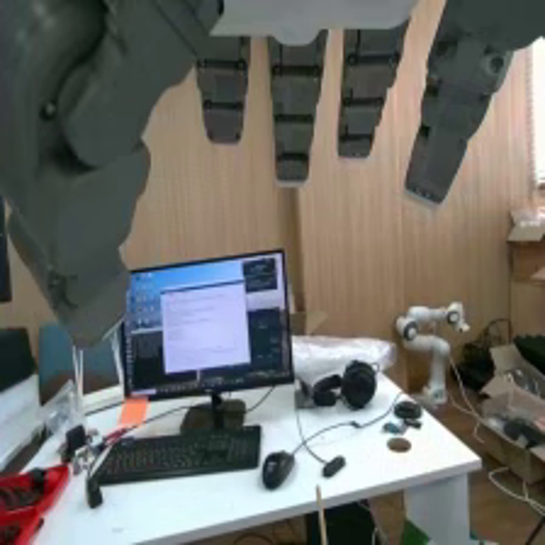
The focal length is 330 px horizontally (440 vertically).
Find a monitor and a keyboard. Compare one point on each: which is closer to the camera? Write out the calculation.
Monitor: at (215, 327), depth ~ 107.3 cm
Keyboard: at (210, 451), depth ~ 91.2 cm
Depths: 91.2 < 107.3
Closer: keyboard
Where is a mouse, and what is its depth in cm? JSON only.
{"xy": [276, 468], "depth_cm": 78.8}
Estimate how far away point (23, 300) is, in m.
2.58
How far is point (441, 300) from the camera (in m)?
2.93
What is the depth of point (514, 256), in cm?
297.2
